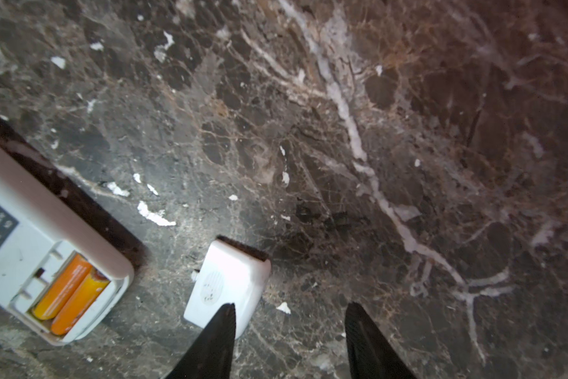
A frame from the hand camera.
> If the remote control seen at (29, 231) gets towed away from the middle of the image, which side goes first, right or left?
A. left
B. right
A
> If this photo were flipped top-to-bottom, on which side of centre would the remote control seen at (29, 231) be: right or left?
A. left
B. right
A
